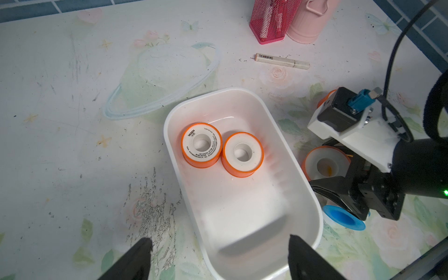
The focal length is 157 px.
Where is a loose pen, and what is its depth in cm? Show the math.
Location: (282, 61)
Edge pixels: (254, 56), (310, 66)
Span in pixels = √((310 - 254)² + (66 - 56)²) = 57 px
Actual span ≈ 13.3 cm
Depth = focal length · actual span / span in pixels = 157 · 13.3 / 57 = 36.6 cm
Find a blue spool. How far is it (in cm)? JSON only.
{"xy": [343, 219], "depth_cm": 25.1}
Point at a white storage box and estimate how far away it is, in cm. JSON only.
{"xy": [169, 145], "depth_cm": 21.8}
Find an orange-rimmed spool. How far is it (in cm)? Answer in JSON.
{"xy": [325, 164], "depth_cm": 27.1}
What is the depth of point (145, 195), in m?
0.257
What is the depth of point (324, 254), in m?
0.252
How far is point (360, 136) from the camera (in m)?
0.176
